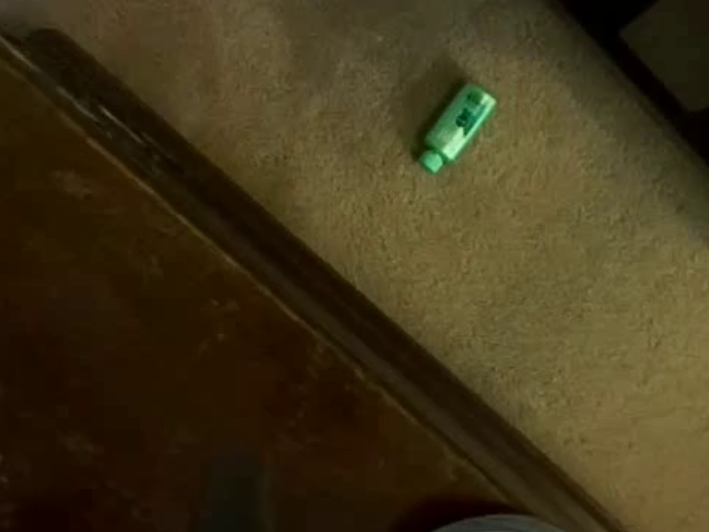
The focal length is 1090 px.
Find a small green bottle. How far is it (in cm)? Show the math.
Location: (458, 127)
Opposite edges: (421, 167), (486, 89)
Apparent size = √((486 - 421)² + (167 - 89)²) = 102 px
True size ≈ 10.3 cm
Distance = focal length × true size / apparent size = 1090 × 10.3 / 102 = 110.1 cm
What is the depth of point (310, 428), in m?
0.38
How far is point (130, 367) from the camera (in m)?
0.38
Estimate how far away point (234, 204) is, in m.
1.02
